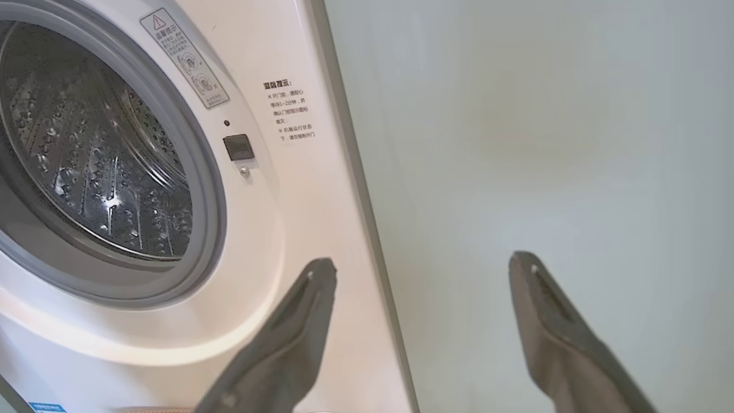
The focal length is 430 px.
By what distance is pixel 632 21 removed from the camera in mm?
258

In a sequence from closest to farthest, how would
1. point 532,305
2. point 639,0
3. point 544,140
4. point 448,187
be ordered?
point 532,305
point 639,0
point 544,140
point 448,187

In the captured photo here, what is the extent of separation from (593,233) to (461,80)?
0.558ft

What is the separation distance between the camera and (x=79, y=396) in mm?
624

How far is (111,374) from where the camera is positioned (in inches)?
22.60

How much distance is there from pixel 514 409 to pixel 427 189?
289mm

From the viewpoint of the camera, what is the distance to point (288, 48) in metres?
0.313

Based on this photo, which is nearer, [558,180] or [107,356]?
[558,180]

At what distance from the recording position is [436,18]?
0.284 metres

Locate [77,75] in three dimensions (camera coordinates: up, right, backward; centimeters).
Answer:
(12.9, -28.5, -45.0)

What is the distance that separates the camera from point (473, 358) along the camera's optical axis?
1.407ft

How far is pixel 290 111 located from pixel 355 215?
0.330 ft

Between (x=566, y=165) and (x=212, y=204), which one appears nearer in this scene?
(x=566, y=165)

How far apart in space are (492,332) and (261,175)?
265 mm

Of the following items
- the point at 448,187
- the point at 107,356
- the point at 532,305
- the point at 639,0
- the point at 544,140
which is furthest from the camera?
the point at 107,356

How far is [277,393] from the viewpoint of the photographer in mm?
76

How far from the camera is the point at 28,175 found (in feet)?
1.797

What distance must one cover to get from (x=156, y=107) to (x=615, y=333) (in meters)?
0.462

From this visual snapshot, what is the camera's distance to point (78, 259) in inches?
21.37

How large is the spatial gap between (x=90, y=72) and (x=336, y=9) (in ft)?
0.937

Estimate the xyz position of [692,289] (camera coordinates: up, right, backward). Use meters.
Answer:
(-0.074, 0.290, -0.340)

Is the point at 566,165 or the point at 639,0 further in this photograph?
the point at 566,165

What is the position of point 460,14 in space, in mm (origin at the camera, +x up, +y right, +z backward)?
(129, 62, -279)
